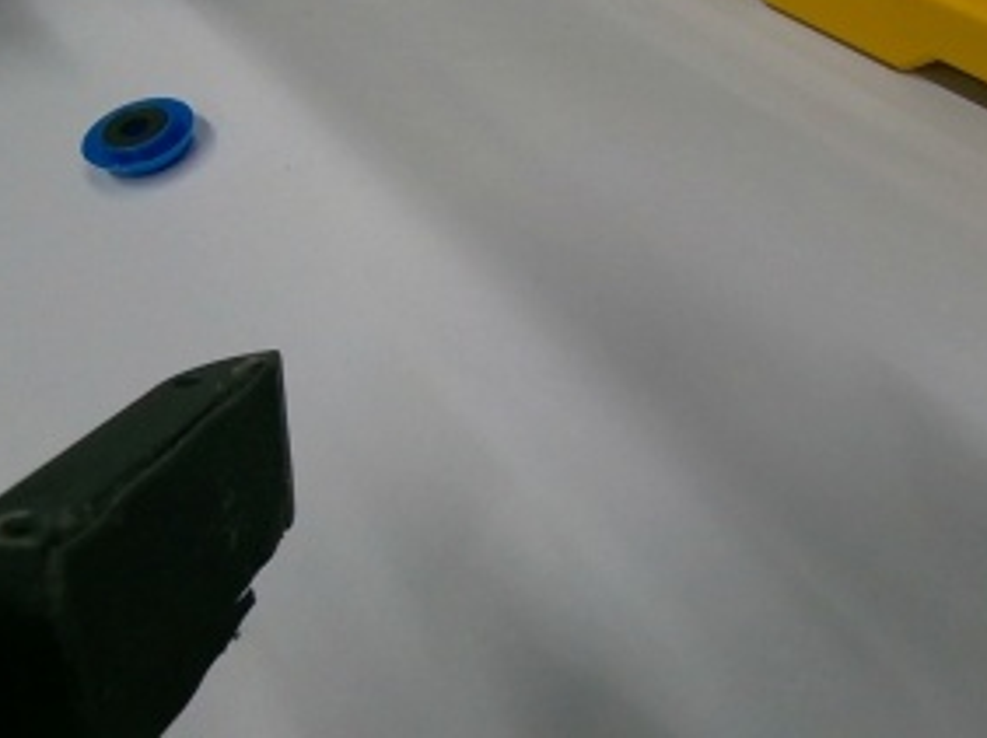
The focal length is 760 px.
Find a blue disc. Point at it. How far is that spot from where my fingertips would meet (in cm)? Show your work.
Where the fingertips would meet: at (643, 362), depth: about 11.2 cm
Blue disc: at (138, 138), depth: about 19.9 cm
Forward = object depth - fingertip depth = 19.9 - 11.2 = 8.7 cm
Right of the fingertips: about -12.6 cm
Down from the fingertips: about -5.4 cm
Distance = sqrt(forward^2 + right^2 + down^2) = sqrt(8.7^2 + (-12.6)^2 + (-5.4)^2) = 16.2 cm
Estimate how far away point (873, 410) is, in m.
0.147
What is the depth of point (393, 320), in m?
0.167
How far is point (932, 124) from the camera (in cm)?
19.5
